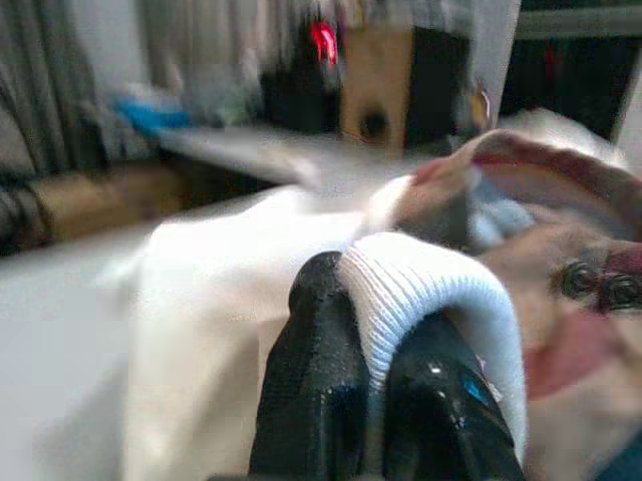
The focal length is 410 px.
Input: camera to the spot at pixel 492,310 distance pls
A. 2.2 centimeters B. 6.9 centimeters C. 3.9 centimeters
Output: B
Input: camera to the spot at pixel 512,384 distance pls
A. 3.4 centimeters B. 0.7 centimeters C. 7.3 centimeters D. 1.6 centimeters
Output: C
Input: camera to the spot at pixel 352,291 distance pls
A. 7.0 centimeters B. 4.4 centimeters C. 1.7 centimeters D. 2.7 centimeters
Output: A
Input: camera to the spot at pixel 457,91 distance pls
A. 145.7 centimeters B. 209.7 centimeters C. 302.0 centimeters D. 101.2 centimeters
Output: D
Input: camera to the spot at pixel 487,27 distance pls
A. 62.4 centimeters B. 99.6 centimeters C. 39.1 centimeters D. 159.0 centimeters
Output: B
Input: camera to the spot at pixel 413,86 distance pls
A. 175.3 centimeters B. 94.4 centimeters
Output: B
